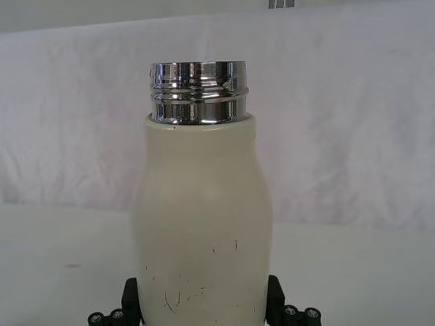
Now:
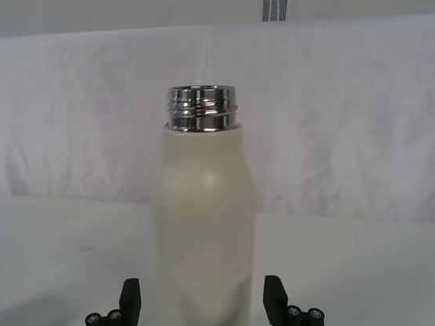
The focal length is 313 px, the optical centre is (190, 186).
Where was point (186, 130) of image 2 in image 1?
[176, 122]
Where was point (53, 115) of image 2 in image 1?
[44, 117]
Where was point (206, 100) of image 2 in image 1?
[203, 78]
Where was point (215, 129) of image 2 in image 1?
[217, 121]
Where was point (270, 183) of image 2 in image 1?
[279, 189]
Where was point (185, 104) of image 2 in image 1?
[174, 85]
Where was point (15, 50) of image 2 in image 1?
[3, 47]
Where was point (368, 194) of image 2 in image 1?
[388, 200]
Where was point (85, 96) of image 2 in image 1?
[78, 95]
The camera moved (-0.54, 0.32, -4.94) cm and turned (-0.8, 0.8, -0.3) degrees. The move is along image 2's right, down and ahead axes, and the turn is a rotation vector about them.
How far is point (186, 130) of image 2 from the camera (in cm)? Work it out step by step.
In image 1: (176, 122)
Lens distortion: small
Corrected for the turn = (176, 122) rotated by (0.8, -0.8, 0.3) degrees = (172, 117)
Shift in x = 172 - 186 = -14 px
Pixels from centre = 172 - 190 = -18 px
Depth = (focal length * move right - pixels from centre * move ahead) / shift = (313 * (-0.54) - (-18) * (-4.94)) / (-14) = (-169.02 - 88.92) / (-14) = -257.94 / (-14) = 18.4 cm
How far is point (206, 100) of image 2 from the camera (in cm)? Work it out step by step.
In image 1: (203, 78)
Lens distortion: small
Corrected for the turn = (203, 78) rotated by (0.8, -0.8, 0.3) degrees = (199, 73)
Shift in y = 73 - 100 = -27 px
Pixels from centre = 73 - 186 = -113 px
Depth = (focal length * move down - pixels from centre * move ahead) / shift = (313 * 0.32 - (-113) * (-4.94)) / (-27) = (100.16 - 558.22) / (-27) = -458.06 / (-27) = 17.0 cm
